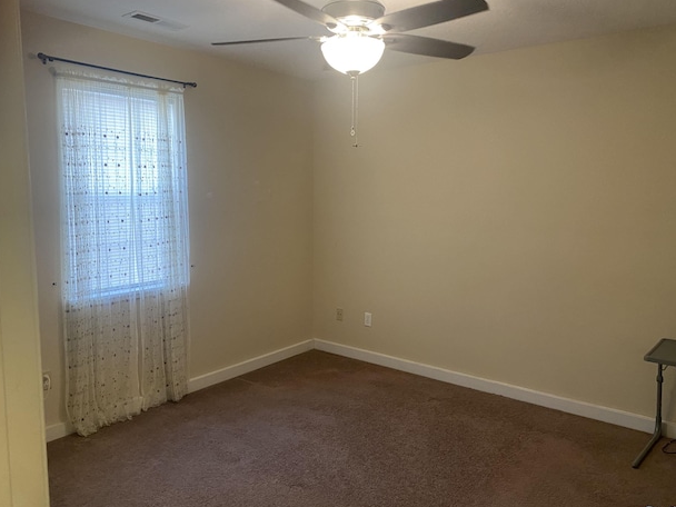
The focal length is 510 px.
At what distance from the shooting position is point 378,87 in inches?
164

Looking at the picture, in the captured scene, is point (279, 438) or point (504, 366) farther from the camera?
point (504, 366)

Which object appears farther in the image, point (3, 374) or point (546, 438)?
point (546, 438)

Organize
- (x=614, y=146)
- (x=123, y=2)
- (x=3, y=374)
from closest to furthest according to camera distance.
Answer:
(x=3, y=374) → (x=123, y=2) → (x=614, y=146)

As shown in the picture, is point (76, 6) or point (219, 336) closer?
point (76, 6)

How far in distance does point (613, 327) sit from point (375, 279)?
1.82 meters

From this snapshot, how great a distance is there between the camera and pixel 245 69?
13.0 ft

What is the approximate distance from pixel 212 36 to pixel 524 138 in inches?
84.9

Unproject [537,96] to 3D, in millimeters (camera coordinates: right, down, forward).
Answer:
(1330, -1049, 3451)

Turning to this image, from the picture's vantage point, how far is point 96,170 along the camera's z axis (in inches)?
120

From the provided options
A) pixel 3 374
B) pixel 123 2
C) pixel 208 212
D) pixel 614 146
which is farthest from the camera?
pixel 208 212

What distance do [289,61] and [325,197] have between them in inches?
48.2

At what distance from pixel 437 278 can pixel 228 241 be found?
1.65m

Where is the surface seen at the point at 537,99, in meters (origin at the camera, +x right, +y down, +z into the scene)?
(1.33, -1.03, 3.45)

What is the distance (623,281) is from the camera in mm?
3230

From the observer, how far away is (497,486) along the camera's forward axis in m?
2.61

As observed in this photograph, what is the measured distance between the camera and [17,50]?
0.75 metres

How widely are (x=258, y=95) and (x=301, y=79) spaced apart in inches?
21.4

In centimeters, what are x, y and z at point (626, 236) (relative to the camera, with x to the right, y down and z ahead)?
(178, -11, 319)

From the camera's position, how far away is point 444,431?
10.5 ft

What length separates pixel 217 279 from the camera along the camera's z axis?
3.92 m

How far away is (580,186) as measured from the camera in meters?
3.33

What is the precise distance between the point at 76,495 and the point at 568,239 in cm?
320
